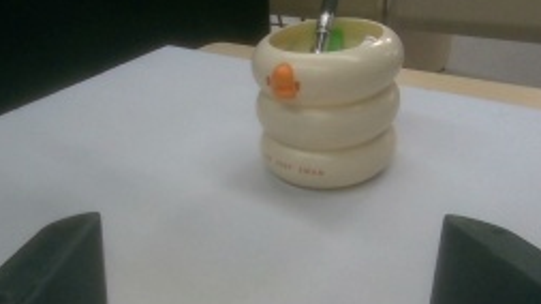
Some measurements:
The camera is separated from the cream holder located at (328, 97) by 29.4 centimetres.
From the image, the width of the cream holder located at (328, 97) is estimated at 9.6 centimetres.
